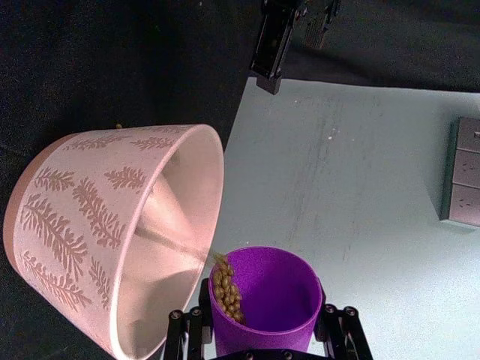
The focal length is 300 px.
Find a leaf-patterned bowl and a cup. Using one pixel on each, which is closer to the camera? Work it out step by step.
Leaf-patterned bowl: pixel (67, 217), depth ≈ 12.7 cm
Cup: pixel (266, 303), depth ≈ 16.7 cm
Depths: 12.7 < 16.7
Closer to the camera: leaf-patterned bowl
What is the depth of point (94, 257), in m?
0.118
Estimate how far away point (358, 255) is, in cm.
71.0
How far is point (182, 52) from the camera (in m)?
0.283
